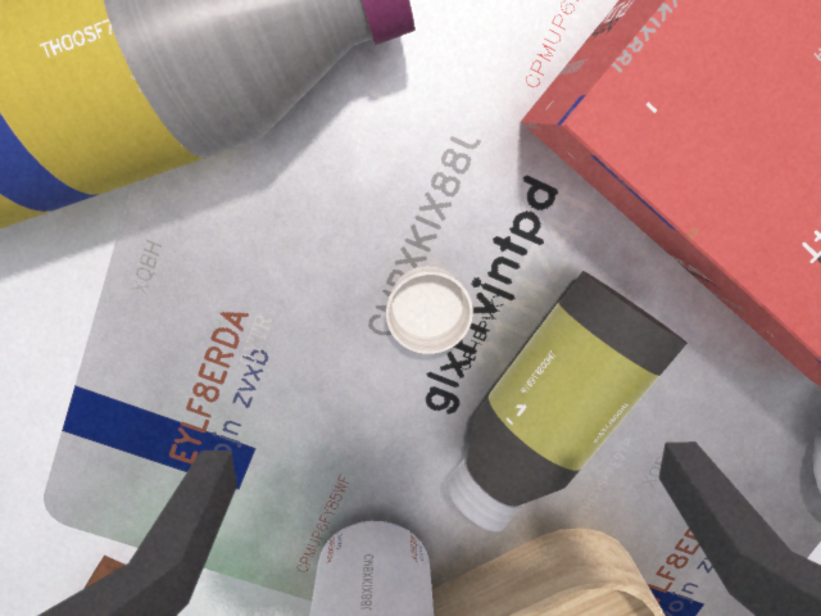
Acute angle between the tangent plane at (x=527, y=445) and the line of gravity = 65°
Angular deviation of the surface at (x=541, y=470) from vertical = 90°
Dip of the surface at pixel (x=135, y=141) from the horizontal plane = 42°
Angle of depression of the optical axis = 71°
